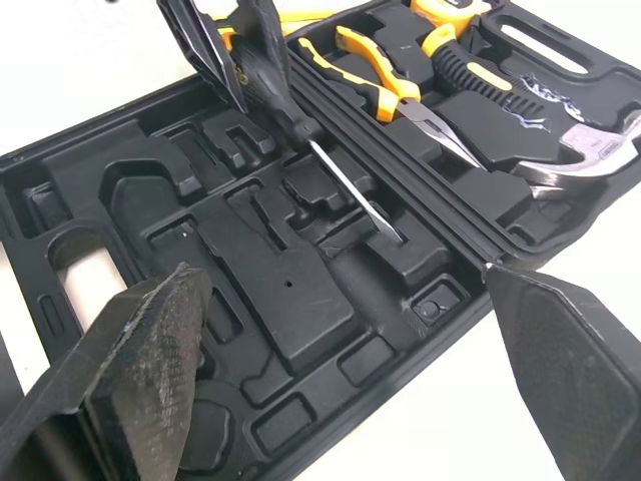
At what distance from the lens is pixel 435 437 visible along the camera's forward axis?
166 mm

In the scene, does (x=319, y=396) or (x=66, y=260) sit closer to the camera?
(x=319, y=396)

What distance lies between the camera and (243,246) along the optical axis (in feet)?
0.656

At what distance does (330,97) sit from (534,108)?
12.9 centimetres

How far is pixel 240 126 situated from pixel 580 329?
22.1 centimetres

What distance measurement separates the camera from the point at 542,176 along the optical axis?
218mm

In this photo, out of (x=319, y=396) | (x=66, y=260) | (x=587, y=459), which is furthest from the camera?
(x=66, y=260)

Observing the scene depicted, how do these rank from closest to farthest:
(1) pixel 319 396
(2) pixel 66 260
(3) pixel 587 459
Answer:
1. (3) pixel 587 459
2. (1) pixel 319 396
3. (2) pixel 66 260

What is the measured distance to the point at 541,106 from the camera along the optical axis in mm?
244

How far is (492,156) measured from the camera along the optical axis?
0.223 meters

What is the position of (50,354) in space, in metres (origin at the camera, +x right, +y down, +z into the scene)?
(-0.112, 0.048, 0.163)

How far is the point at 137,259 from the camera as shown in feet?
0.652

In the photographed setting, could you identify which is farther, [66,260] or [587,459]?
[66,260]

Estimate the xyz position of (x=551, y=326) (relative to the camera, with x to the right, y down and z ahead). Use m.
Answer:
(0.043, 0.016, 0.071)

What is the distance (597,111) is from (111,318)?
0.294 meters

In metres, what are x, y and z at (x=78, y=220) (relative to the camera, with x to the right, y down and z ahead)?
(-0.125, -0.009, 0.203)

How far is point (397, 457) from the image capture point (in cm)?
16.2

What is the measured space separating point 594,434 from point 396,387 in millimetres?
99

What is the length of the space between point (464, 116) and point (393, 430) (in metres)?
0.182

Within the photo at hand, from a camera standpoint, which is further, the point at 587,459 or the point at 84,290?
the point at 84,290

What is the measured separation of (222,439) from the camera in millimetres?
156

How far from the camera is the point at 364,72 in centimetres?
26.8

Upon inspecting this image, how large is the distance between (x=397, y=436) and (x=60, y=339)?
151 mm
